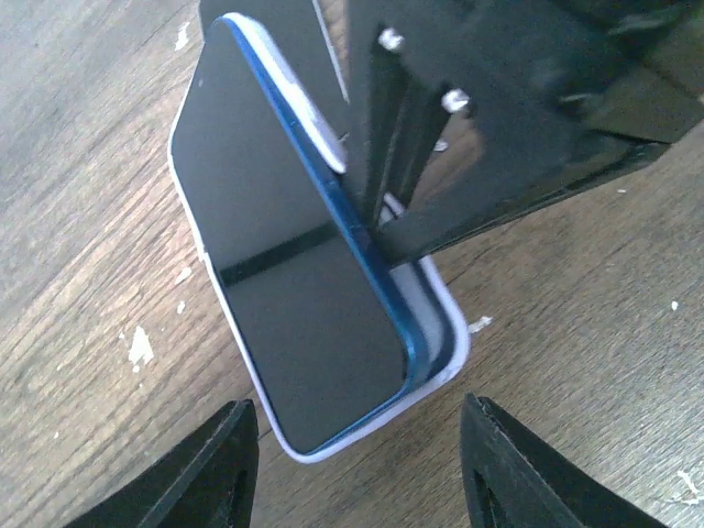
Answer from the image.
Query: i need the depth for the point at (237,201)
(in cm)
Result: about 15.2 cm
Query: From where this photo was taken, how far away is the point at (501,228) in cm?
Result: about 16.5 cm
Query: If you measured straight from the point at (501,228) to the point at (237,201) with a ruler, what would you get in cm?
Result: about 9.9 cm
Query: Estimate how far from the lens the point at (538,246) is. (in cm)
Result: about 15.8 cm
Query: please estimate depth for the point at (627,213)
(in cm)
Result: about 14.9 cm
